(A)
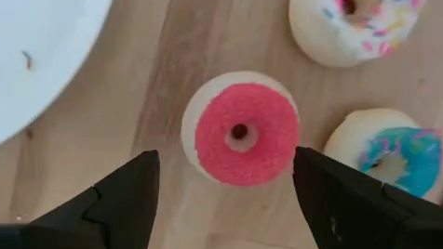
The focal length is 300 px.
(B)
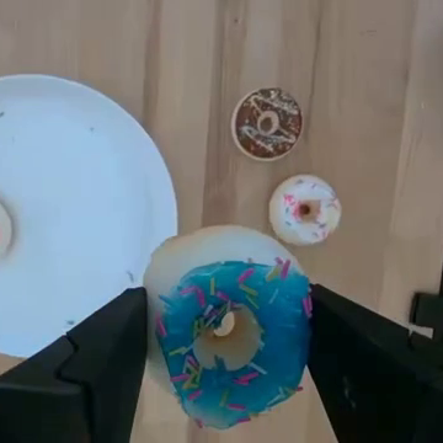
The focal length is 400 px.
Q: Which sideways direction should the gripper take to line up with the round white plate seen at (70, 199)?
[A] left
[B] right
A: A
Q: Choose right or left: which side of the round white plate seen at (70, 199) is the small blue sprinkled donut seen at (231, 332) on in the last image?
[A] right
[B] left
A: A
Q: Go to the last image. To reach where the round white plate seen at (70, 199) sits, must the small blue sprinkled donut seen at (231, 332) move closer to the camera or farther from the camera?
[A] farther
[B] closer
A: A
